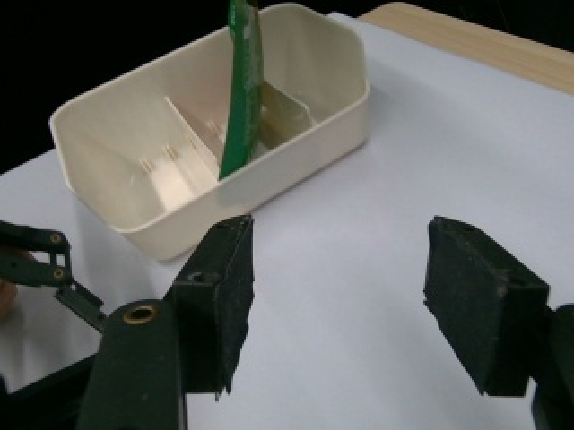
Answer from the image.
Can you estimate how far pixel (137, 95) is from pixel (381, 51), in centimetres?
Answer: About 27.5 centimetres apart.
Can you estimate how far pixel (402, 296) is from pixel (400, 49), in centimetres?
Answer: About 31.8 centimetres apart.
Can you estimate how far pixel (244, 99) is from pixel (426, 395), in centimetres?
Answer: About 21.2 centimetres apart.
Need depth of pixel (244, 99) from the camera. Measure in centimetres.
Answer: Its depth is about 26.7 centimetres.
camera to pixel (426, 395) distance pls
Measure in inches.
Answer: 7.9 inches.
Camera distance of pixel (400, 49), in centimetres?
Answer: Maybe 44.0 centimetres.
